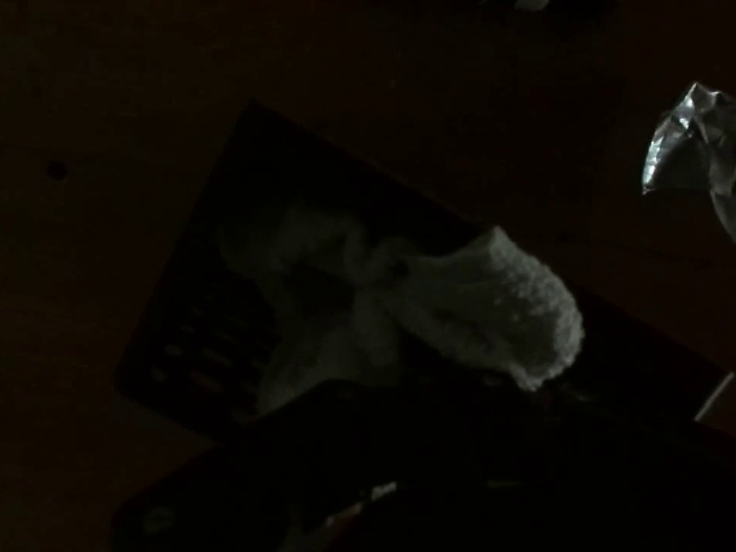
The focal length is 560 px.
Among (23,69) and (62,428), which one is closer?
(23,69)

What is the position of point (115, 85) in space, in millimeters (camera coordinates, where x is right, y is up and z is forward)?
(-112, 85, 242)

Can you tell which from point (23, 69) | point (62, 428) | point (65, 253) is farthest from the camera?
point (62, 428)

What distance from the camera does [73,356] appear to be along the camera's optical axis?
274mm

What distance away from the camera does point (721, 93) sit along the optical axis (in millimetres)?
260

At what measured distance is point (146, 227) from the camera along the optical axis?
0.850 ft

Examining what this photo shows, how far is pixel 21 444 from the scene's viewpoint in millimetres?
285

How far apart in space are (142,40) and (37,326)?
14.7 cm

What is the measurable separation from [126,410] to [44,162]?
5.09 inches

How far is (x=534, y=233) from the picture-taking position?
0.272 meters

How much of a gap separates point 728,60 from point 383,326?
21.3 cm

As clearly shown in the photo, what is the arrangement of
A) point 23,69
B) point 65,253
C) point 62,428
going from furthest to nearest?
1. point 62,428
2. point 65,253
3. point 23,69

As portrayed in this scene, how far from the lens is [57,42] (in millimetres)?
235

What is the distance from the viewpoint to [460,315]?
0.474ft

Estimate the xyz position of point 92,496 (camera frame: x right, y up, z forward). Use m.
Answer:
(-0.150, -0.120, 0.295)

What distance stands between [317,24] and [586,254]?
162 mm

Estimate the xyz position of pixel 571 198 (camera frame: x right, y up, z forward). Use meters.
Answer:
(0.093, 0.036, 0.269)

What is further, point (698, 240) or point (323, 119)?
point (698, 240)

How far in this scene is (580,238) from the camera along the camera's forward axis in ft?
0.898

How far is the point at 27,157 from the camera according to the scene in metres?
0.247

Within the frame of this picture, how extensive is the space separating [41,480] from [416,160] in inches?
10.18

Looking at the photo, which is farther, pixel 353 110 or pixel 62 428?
pixel 62 428

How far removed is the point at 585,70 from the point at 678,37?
0.132 feet
